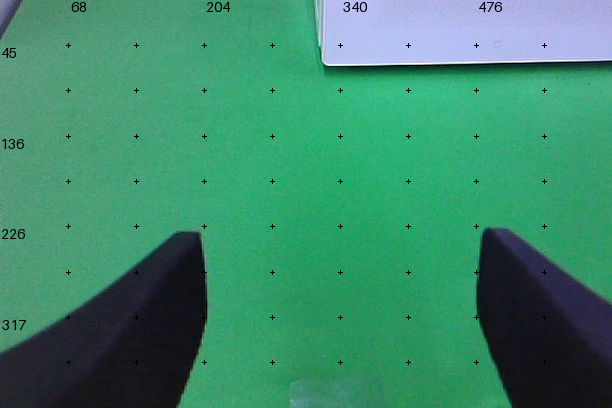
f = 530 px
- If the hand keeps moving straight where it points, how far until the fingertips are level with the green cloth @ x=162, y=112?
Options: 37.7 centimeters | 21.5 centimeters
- 37.7 centimeters
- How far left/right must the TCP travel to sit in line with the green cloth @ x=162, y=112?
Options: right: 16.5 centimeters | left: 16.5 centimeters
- left: 16.5 centimeters
